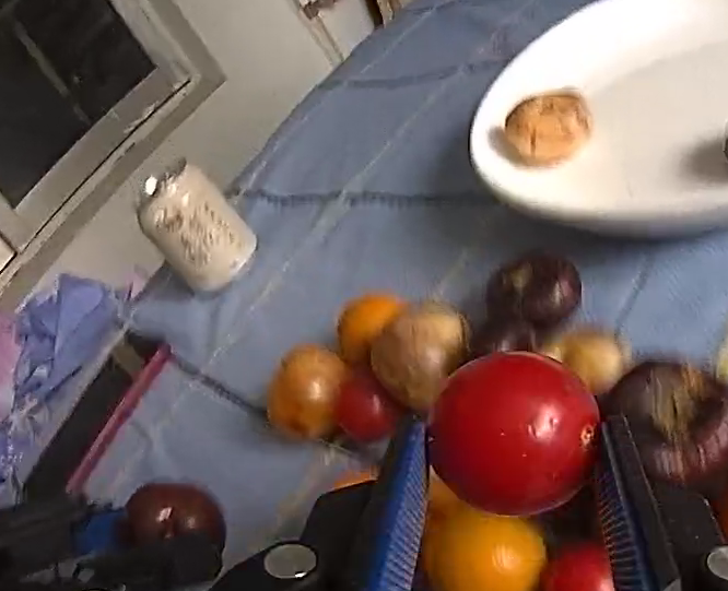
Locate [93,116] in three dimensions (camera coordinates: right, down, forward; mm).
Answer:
(-634, -391, 1417)

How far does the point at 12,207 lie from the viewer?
1300 millimetres

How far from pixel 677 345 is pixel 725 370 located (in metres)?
0.02

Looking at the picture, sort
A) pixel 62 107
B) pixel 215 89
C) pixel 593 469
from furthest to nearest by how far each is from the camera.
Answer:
1. pixel 215 89
2. pixel 62 107
3. pixel 593 469

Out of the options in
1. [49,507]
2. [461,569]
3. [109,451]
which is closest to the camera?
[461,569]

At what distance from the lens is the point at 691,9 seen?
0.36 metres

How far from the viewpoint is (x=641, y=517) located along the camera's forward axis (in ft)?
0.28

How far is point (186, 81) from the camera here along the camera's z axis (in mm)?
1522

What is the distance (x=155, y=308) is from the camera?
0.54 metres

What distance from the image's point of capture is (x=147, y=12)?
143.3 cm

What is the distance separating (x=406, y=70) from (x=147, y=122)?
39.87 inches

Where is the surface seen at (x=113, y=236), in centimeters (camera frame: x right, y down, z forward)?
(-53.8, -11.7, 135.9)

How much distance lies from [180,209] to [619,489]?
41.5 centimetres

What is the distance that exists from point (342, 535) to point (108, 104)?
154.2cm

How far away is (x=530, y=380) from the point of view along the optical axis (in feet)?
0.39

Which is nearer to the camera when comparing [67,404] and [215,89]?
[67,404]

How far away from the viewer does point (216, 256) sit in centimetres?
48.5

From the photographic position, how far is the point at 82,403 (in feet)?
1.63

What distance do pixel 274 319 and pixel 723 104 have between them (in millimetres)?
290

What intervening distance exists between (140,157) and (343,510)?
1449 mm

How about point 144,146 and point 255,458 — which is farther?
point 144,146

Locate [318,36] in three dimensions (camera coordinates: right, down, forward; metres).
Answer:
(-0.136, -0.653, 1.635)
